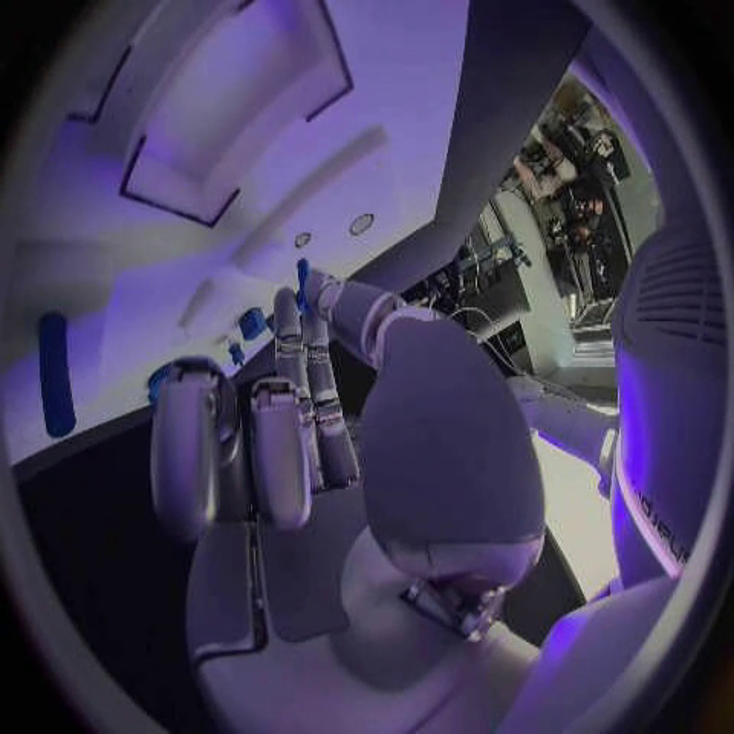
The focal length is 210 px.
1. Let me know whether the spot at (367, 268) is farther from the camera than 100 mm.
yep
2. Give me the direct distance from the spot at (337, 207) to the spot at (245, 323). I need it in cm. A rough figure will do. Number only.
12
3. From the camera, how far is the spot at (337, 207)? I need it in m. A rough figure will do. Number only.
0.12
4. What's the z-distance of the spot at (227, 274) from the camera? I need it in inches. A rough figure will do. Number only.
5
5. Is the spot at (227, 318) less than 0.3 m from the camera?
yep
